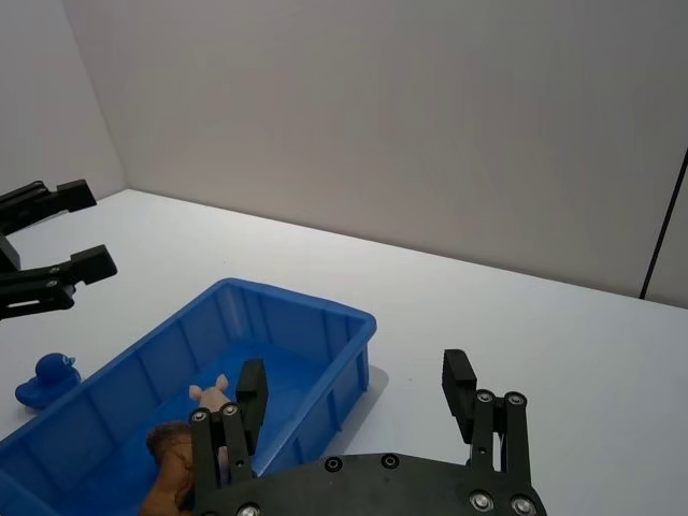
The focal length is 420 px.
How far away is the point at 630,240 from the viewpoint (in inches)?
17.06

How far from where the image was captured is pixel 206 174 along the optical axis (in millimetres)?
757

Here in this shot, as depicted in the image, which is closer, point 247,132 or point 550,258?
point 550,258

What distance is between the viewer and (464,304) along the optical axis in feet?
1.56

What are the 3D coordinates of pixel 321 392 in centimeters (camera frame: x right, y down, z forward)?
(-1.4, 9.3, 29.4)

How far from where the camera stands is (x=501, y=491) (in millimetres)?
98

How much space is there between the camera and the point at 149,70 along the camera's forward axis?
0.70 meters

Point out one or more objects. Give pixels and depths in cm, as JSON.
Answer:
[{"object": "box", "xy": [302, 300], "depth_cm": 39.2}, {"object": "small blue toy", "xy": [44, 376], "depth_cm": 39.3}]

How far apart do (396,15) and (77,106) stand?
657mm

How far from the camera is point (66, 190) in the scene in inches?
11.10

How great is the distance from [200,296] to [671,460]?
0.41m

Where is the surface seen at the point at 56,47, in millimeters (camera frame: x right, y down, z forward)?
(-510, -376, 748)

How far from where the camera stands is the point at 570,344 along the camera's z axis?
408 mm

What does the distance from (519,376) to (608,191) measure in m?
0.21

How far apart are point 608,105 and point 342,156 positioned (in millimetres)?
313

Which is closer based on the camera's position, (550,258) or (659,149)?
(659,149)

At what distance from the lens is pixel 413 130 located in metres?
0.51

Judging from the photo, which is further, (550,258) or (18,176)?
(18,176)
